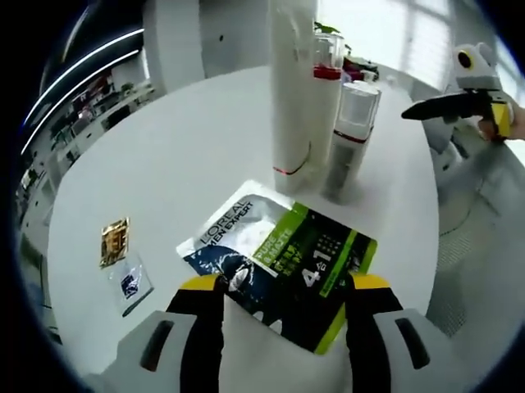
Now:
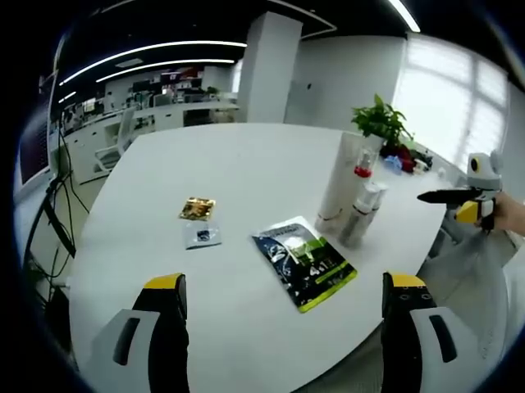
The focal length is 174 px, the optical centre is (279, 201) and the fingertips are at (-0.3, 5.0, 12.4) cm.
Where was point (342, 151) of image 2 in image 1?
[281, 33]
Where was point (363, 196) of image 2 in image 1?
[350, 108]
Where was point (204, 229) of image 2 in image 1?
[126, 274]
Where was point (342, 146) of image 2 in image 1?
[279, 26]
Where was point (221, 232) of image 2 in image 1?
[146, 268]
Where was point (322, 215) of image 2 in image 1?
[282, 167]
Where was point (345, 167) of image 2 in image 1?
[296, 61]
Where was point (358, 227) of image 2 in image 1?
[354, 165]
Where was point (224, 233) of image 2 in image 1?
[150, 269]
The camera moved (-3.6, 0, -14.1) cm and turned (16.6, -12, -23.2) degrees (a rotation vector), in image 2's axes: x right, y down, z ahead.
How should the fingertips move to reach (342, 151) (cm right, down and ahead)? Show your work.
Match in image 1: (281, 33)
Lens distortion: too large to triangulate
Depth ≈ 22.9 cm
Right of the camera ≈ 8.9 cm
Down from the camera ≈ -7.2 cm
From the fingertips = (right, down, depth) - fingertips = (8.9, -7.2, 22.9) - (-0.3, 5.0, 12.4) = (9.2, -12.2, 10.5) cm
Between the fingers? no
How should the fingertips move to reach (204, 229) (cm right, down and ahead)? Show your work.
Match in image 1: (126, 274)
Lens distortion: too large to triangulate
Depth ≈ 28.1 cm
Right of the camera ≈ -13.2 cm
Down from the camera ≈ 4.8 cm
From the fingertips = (right, down, depth) - fingertips = (-13.2, 4.8, 28.1) - (-0.3, 5.0, 12.4) = (-12.9, -0.2, 15.7) cm
Between the fingers? no
